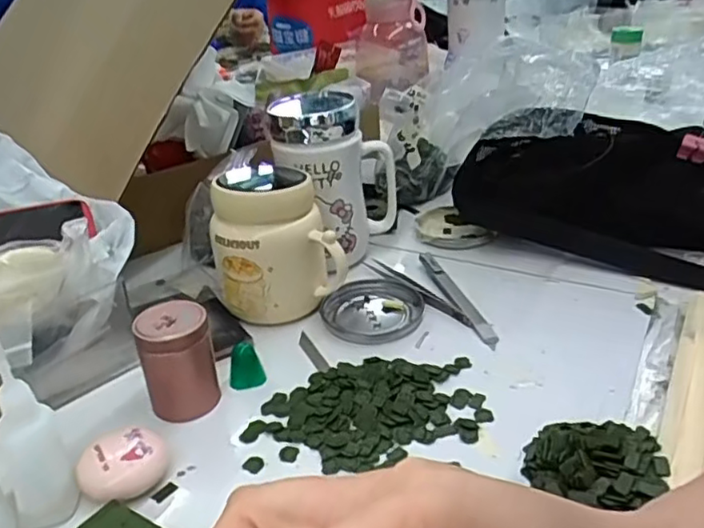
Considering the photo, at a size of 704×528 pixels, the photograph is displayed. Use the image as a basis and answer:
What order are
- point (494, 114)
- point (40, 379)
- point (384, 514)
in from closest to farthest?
1. point (384, 514)
2. point (40, 379)
3. point (494, 114)

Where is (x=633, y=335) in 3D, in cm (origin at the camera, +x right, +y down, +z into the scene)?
(20.2, 5.1, 46.3)

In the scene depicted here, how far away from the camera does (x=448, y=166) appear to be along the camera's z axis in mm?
699

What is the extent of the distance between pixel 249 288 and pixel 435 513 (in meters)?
0.35

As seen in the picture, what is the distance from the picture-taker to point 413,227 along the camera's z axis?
0.63 meters

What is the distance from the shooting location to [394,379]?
0.42m

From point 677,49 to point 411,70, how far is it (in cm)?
35.4

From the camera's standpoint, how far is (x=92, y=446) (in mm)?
361

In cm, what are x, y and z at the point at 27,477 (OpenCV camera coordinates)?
(-16.7, 11.0, 33.2)

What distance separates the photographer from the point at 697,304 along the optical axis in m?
0.49

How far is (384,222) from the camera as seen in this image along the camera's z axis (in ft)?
1.94

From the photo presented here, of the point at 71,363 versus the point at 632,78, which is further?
the point at 632,78

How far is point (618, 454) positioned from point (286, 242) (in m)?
0.26

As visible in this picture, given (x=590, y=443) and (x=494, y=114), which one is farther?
(x=494, y=114)

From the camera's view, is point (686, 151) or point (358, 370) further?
point (686, 151)

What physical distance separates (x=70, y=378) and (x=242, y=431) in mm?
128

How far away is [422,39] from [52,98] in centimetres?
49.9

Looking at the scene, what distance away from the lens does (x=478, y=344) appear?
0.46 meters

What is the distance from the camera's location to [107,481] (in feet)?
1.14

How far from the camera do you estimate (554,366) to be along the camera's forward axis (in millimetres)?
437

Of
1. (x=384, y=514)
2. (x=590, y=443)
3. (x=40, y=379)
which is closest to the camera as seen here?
(x=384, y=514)

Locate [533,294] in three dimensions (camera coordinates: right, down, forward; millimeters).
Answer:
(147, 24, 523)

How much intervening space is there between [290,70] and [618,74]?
50.8 cm
